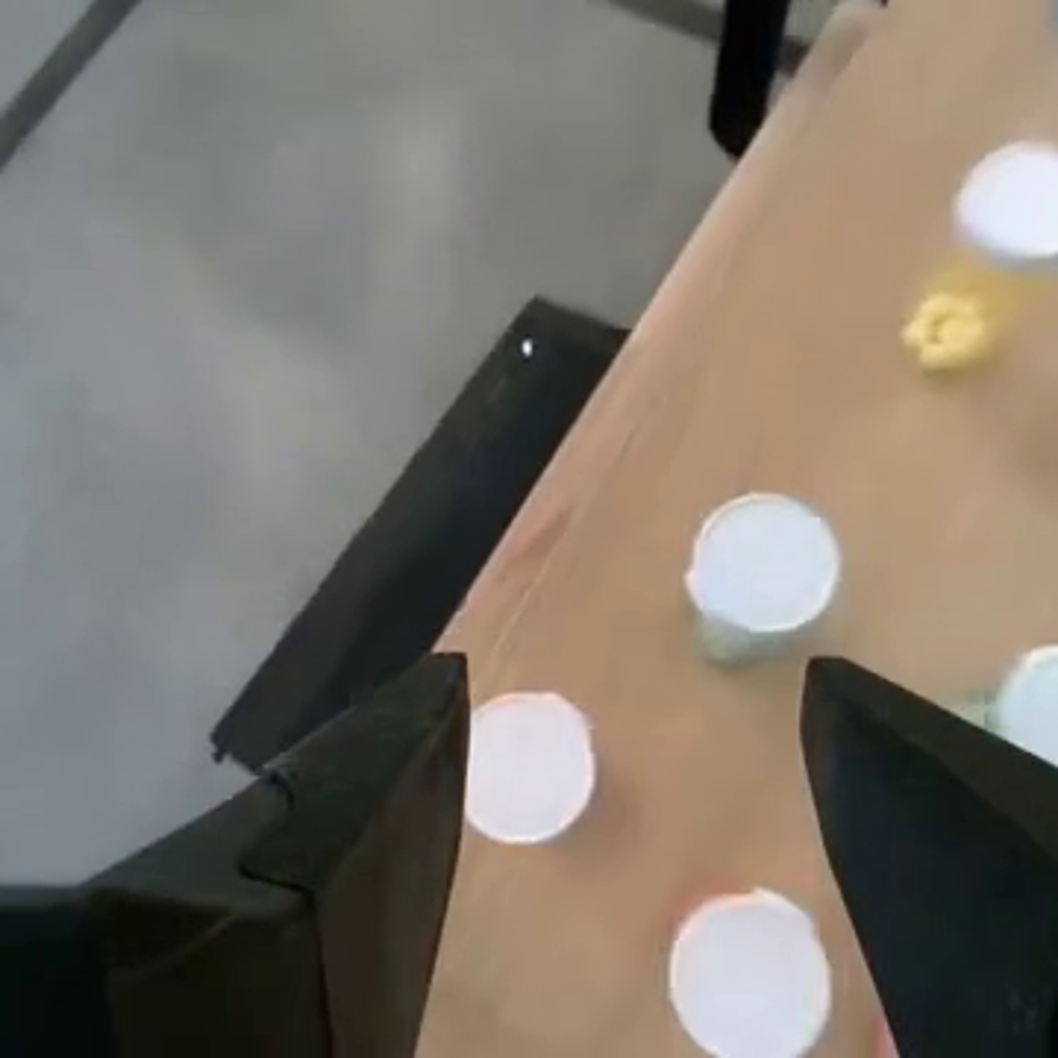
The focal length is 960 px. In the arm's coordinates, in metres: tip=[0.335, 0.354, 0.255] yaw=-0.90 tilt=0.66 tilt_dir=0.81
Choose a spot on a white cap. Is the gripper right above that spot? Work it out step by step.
White cap: pixel (747, 974)
Where the gripper would land: (665, 768)
Offset right in the picture ≈ 0.013 m
Offset up in the picture ≈ -0.038 m
Picture right, in the arm's axes = (cos(yaw), sin(yaw)) = (cos(-0.90), sin(-0.90)) = (0.622, -0.783)
Picture up, in the arm's axes = (-sin(yaw), cos(yaw)) = (0.783, 0.622)
Move = offset right × picture right + offset up × picture up = 0.013 × (0.622, -0.783) + (-0.038) × (0.783, 0.622) = (-0.022, -0.034) m
Goal = tip + move = (0.335, 0.354) + (-0.022, -0.034) = (0.313, 0.320) m
Length of the move = √((-0.022)² + (-0.034)²) = 0.040 m
Lined up (within 0.02 m)? 0.040 ≥ 0.02, so no
